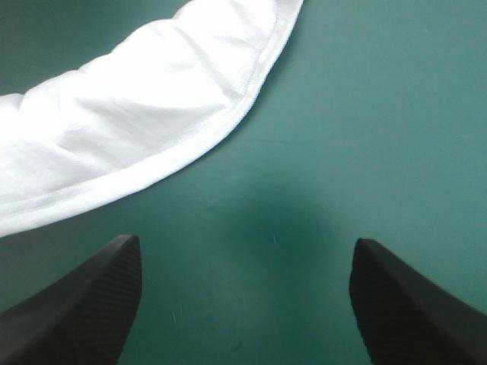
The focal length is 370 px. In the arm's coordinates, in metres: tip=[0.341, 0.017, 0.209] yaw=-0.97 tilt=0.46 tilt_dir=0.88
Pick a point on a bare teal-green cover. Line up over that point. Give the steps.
Bare teal-green cover: pixel (366, 114)
Going straight down, the gripper lands at: (269, 229)
Offset right in the image ≈ 0.063 m
Offset up in the image ≈ 0.078 m
Image right, in the arm's axes = (cos(yaw), sin(yaw)) = (cos(-0.97), sin(-0.97)) = (0.565, -0.825)
Image up, in the arm's axes = (-sin(yaw), cos(yaw)) = (0.825, 0.565)
Move = offset right × image right + offset up × image up = 0.063 × (0.565, -0.825) + 0.078 × (0.825, 0.565) = (0.100, -0.008) m
New position = tip + move = (0.341, 0.017) + (0.100, -0.008) = (0.441, 0.009) m
Length of the move = √(0.100² + (-0.008)²) = 0.100 m
Lined up to begin with (within 0.02 m)? 0.100 ≥ 0.02, so no
